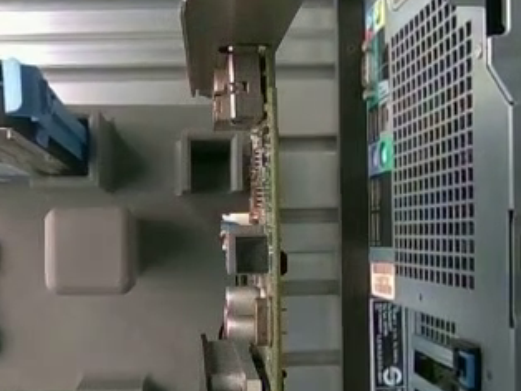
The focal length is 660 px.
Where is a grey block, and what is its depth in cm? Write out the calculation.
Location: (88, 242)
Endpoints: (45, 250), (136, 250)
Size in pixels = 136 - 45 = 91 px
True size ≈ 3.1 cm
Distance = focal length * true size / size in pixels = 660 * 3.1 / 91 = 22.5 cm
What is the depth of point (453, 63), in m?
0.240
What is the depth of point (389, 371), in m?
0.353
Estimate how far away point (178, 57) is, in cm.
36.1
